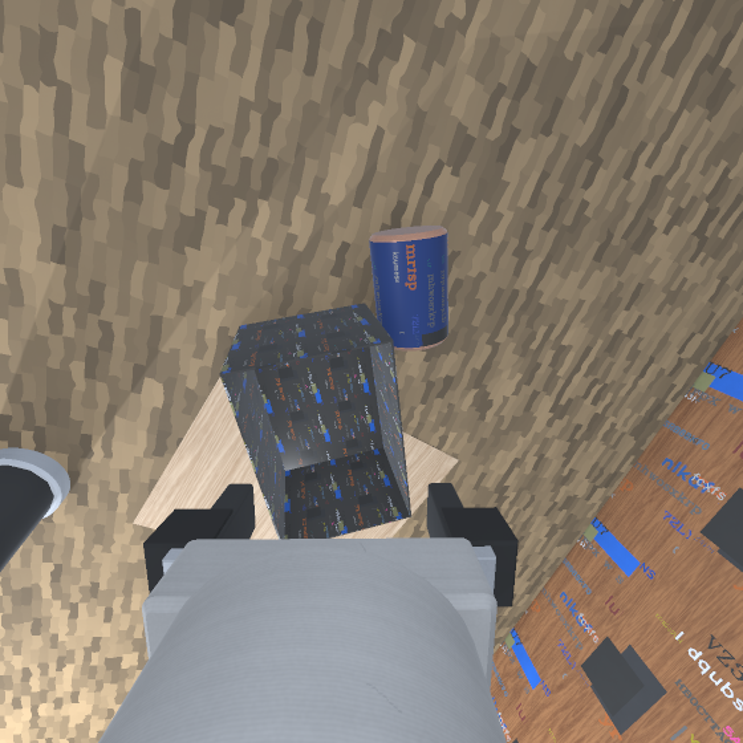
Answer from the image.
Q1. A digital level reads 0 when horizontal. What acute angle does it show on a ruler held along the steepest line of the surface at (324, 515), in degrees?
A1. 90°.

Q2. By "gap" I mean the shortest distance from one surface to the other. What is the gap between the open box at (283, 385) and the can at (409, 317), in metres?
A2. 0.005 m.

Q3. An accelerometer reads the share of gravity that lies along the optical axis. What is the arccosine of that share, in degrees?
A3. 28°.

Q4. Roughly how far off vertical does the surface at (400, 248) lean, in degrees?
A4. 62°.

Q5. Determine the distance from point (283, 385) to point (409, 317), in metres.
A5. 0.172 m.

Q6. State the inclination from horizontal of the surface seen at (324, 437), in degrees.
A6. 0°.

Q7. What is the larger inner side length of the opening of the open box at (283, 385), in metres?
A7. 0.200 m.

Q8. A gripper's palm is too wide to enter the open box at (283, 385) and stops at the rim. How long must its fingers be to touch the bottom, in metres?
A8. 0.119 m.

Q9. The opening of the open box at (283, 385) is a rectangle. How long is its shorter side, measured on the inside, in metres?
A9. 0.133 m.

